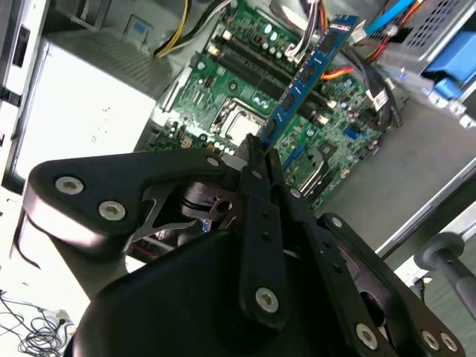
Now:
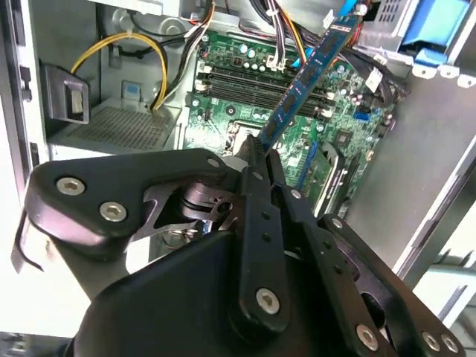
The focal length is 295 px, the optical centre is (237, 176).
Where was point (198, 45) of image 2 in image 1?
[225, 8]
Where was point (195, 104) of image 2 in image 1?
[200, 67]
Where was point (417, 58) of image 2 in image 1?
[437, 85]
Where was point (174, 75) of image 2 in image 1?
[189, 29]
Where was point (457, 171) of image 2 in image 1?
[431, 202]
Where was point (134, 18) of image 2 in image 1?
out of view
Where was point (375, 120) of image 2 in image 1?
[360, 141]
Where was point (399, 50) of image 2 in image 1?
[421, 75]
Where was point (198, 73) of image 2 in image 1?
[215, 36]
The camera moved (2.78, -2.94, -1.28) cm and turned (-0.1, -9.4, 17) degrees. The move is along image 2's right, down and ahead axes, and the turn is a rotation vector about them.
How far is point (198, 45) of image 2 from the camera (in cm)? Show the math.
Match in image 1: (225, 8)
Lens distortion: small
Corrected for the turn = (225, 8) rotated by (0.1, 9.4, -17) degrees = (224, 12)
Parallax in y = 12 - 45 = -33 px
Pixels from centre = 12 - 176 = -164 px
Depth = (focal length × move down - pixels from centre × move ahead) / parallax = (295 × (-2.94) - (-164) × (-1.28)) / (-33) = (-867.3 - 209.92) / (-33) = -1077.22 / (-33) = 32.6 cm
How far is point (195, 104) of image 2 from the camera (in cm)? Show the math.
Match in image 1: (200, 67)
Lens distortion: small
Corrected for the turn = (200, 67) rotated by (0.1, 9.4, -17) degrees = (218, 76)
Parallax in y = 76 - 104 = -28 px
Pixels from centre = 76 - 176 = -100 px
Depth = (focal length × move down - pixels from centre × move ahead) / parallax = (295 × (-2.94) - (-100) × (-1.28)) / (-28) = (-867.3 - 128) / (-28) = -995.3 / (-28) = 35.5 cm
